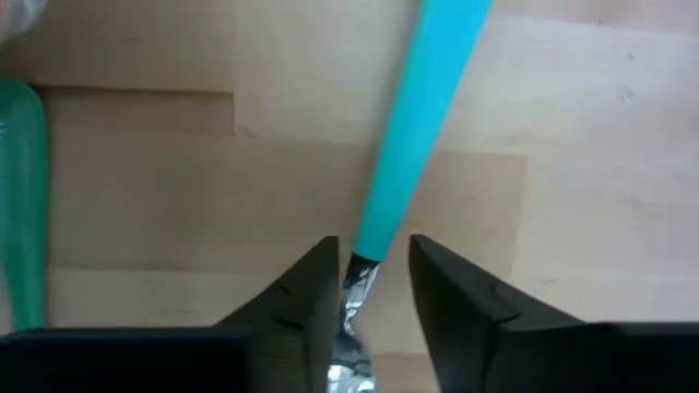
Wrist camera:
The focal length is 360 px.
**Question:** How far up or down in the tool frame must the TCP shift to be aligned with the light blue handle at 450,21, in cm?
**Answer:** 6.6 centimeters up

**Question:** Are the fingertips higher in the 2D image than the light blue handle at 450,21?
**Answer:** no

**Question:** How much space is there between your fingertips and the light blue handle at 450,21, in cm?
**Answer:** 6.9 centimeters

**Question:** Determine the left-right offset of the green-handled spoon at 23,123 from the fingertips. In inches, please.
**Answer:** 4.1 inches left

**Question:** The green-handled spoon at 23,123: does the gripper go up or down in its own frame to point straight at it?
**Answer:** up

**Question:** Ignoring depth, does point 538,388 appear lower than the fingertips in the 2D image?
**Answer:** yes

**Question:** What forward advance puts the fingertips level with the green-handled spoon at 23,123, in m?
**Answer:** 0.006 meters

